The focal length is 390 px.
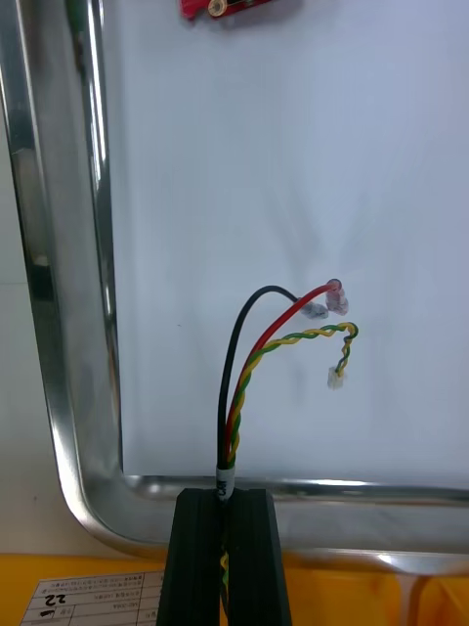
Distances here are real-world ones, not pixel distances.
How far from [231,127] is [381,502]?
0.601 ft

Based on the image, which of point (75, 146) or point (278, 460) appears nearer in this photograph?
point (75, 146)

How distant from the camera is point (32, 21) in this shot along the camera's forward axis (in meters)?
0.131

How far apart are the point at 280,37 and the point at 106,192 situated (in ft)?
0.304

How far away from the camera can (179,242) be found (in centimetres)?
16.9

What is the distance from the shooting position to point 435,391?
6.91 inches

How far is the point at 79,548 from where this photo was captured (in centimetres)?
21.9

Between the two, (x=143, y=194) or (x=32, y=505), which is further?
(x=32, y=505)

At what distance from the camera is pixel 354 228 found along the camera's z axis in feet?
0.529

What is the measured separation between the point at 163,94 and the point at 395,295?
5.06 inches

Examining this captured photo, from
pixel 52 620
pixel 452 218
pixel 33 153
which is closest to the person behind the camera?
pixel 33 153

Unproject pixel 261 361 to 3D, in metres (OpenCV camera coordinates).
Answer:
(0.016, 0.023, 0.179)

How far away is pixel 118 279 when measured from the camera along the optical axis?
176mm

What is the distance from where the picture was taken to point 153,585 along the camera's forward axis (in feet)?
0.653

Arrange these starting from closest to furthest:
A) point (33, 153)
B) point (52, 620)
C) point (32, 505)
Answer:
1. point (33, 153)
2. point (52, 620)
3. point (32, 505)

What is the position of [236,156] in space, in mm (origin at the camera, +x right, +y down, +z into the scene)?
(4, -64, 158)

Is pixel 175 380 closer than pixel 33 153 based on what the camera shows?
No

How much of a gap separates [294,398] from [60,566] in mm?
165

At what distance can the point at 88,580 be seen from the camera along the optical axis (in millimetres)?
204

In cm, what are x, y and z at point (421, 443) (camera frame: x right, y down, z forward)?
(9.3, 6.2, 18.2)

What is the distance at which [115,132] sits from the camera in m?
0.161

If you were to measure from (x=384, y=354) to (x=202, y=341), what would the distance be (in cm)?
8.2

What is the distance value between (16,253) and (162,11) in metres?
0.121
